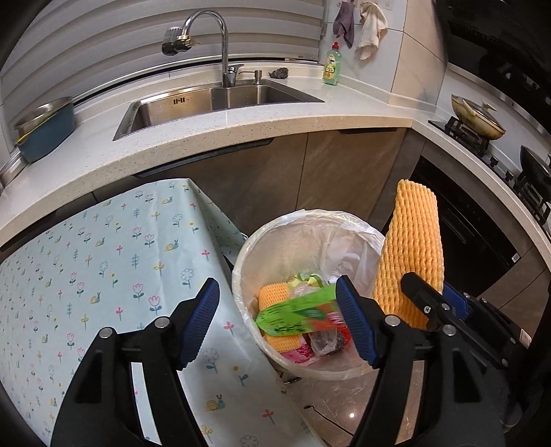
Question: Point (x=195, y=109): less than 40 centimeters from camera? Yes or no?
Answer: No

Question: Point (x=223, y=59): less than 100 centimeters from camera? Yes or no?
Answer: Yes

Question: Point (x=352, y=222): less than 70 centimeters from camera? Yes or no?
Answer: Yes

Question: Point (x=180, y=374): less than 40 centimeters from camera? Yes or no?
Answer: Yes

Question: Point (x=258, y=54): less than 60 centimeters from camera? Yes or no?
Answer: No

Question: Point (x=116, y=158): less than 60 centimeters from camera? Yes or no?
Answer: Yes

